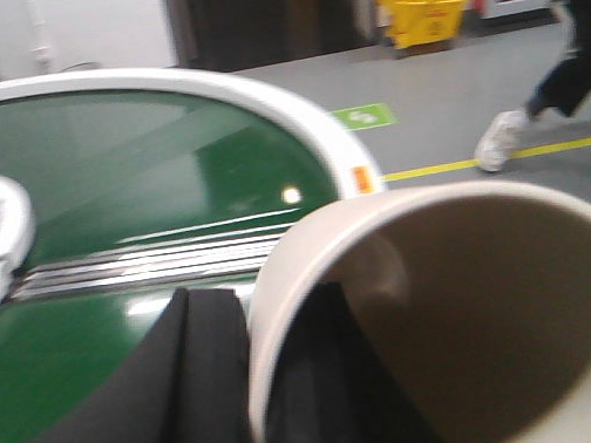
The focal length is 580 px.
How much further from the camera does the spot at pixel 18,434 appear to be than the cream cup located at 456,325? approximately 428mm
distance from the spot at pixel 243,124 to the cream cup located at 456,325? approximately 1039mm
Any idea how far the spot at pixel 449,171 is from the spot at pixel 529,191? approximately 2460mm
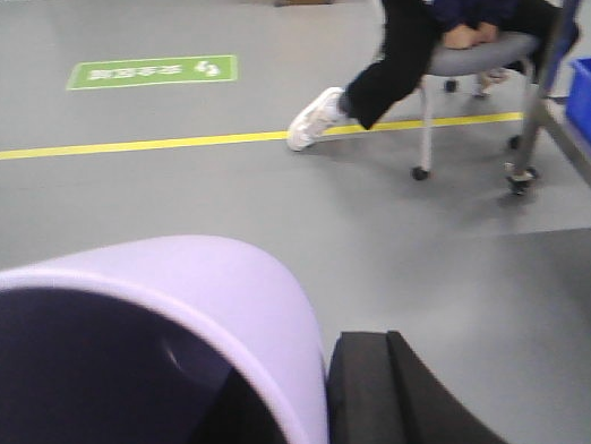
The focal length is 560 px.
How much further from the camera does the spot at pixel 221,199 appear to be than the lilac cup located at 160,344? approximately 1815mm
distance from the spot at pixel 265,241 to the lilac cup located at 160,344? approximately 1640mm
Any idea how far the spot at pixel 289,77 is from the spot at pixel 58,222? approximately 1245mm
